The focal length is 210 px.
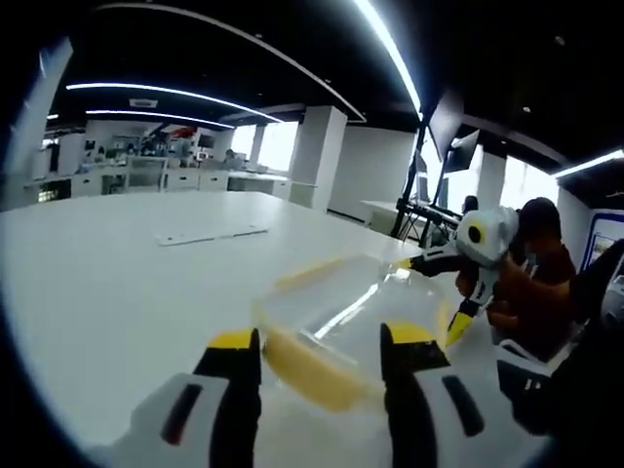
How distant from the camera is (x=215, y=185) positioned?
7.351 ft

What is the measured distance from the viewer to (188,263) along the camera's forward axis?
11.58 inches

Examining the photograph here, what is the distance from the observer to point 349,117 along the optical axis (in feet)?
16.031

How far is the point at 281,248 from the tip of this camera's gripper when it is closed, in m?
0.336

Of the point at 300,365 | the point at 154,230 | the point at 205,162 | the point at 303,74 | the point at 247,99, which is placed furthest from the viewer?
the point at 247,99

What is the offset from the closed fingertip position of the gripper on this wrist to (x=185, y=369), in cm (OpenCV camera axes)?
(-11.3, 6.8, 0.0)

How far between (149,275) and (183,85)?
5151mm

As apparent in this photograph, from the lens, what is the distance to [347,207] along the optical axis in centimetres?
551.0

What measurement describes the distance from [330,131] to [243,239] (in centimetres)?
461.7

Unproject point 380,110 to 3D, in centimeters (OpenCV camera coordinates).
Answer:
(151.4, -293.2, 412.6)

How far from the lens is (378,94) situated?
129.58 inches

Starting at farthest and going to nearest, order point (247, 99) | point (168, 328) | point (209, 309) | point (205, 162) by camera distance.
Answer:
point (247, 99)
point (205, 162)
point (209, 309)
point (168, 328)

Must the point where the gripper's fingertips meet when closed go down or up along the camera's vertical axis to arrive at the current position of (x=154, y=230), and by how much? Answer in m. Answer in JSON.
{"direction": "up", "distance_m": 0.058}

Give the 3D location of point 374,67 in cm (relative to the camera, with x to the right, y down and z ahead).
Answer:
(91.5, -262.9, 239.0)

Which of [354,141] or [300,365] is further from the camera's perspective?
[354,141]

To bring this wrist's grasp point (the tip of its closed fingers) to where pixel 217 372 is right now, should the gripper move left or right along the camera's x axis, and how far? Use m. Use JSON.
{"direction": "left", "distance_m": 0.035}

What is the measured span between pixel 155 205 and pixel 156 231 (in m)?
0.280

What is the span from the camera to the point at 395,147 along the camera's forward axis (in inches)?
184.64

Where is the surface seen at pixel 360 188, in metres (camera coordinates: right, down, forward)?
(1.136, -1.191, 5.282)

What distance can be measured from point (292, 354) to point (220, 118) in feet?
24.247

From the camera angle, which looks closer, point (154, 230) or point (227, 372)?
point (227, 372)

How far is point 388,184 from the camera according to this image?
488.0 centimetres

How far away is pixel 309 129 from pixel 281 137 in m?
1.555

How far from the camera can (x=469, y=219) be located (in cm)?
22.2

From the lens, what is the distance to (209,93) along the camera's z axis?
3579 mm

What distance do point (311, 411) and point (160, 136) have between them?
6193 millimetres
